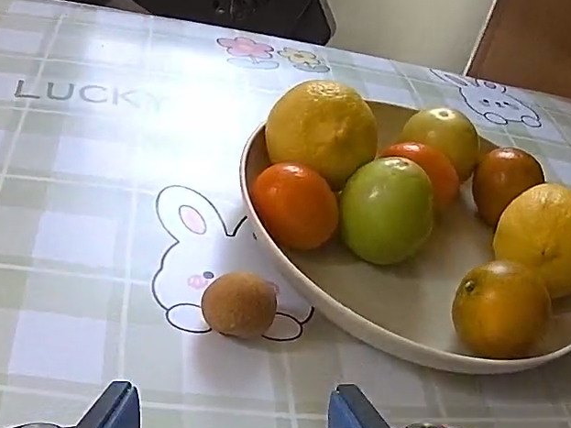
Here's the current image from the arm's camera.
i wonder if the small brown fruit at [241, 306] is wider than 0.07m no
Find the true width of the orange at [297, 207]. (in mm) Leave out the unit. 34
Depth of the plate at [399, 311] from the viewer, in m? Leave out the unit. 0.297
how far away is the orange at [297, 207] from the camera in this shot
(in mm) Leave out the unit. 295
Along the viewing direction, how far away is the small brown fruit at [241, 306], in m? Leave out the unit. 0.263
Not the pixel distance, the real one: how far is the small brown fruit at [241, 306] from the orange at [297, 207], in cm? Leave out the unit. 5.7
